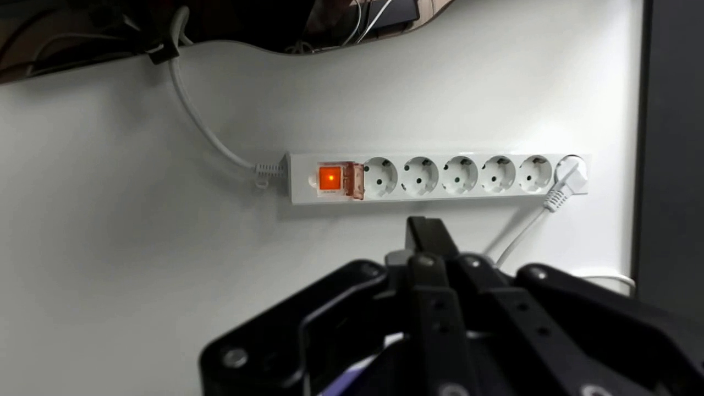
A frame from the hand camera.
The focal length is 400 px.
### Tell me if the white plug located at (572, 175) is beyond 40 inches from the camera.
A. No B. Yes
A

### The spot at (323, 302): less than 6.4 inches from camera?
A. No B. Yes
B

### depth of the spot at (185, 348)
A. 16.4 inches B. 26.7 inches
A

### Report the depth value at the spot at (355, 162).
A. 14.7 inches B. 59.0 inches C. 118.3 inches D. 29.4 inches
A

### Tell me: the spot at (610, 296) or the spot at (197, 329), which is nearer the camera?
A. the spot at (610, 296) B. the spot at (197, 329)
A

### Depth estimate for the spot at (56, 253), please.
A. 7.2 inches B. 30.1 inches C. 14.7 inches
C

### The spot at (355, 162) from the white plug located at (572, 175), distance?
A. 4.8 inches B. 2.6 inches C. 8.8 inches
C

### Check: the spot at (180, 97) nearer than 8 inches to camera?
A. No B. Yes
A

